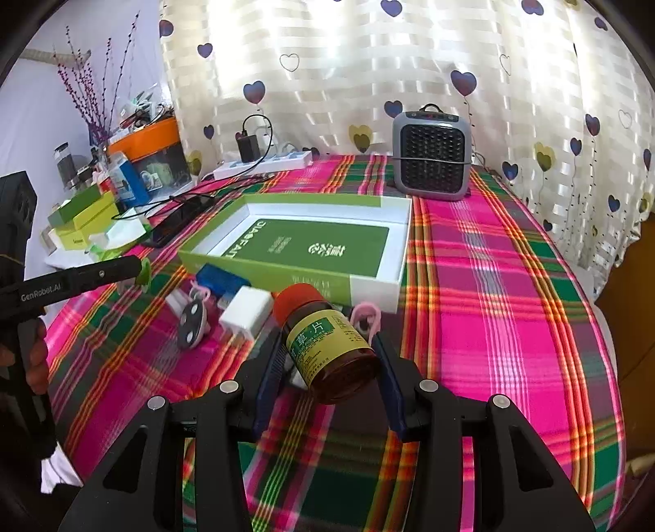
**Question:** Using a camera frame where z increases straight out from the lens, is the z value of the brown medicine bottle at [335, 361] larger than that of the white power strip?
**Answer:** no

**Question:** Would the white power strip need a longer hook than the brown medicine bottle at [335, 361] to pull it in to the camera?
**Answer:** yes

